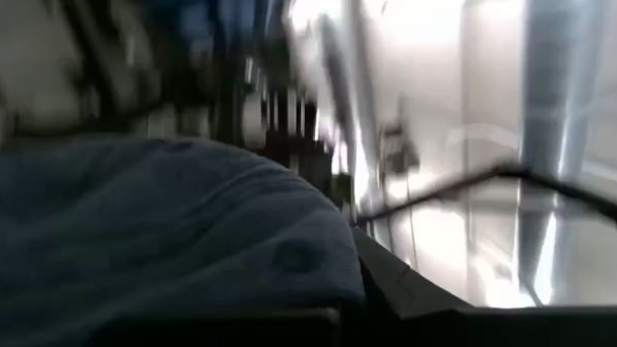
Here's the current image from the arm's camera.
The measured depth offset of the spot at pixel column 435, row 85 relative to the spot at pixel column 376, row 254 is 3.2 metres.
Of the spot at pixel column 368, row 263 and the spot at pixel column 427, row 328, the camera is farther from the spot at pixel column 368, row 263.
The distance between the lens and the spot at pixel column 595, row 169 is 1.8 metres.
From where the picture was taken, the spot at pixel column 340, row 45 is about 4.3 metres away.
